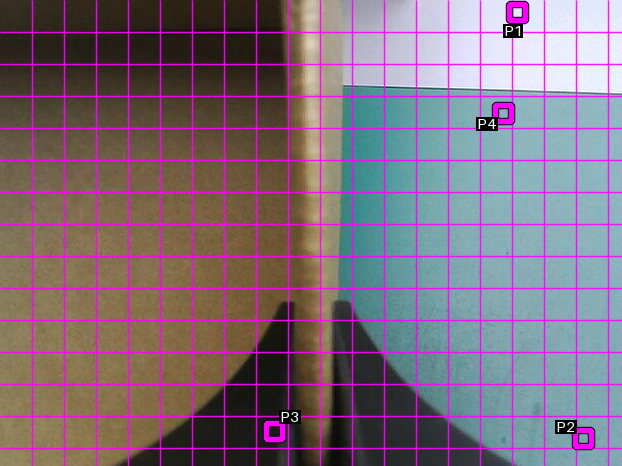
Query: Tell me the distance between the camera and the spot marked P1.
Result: 609 millimetres
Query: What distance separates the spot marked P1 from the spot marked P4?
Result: 160 millimetres
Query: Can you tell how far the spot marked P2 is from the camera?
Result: 402 millimetres
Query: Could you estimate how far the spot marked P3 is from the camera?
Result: 69 millimetres
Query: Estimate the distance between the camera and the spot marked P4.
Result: 552 millimetres
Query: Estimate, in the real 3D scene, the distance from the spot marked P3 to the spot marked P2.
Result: 424 millimetres
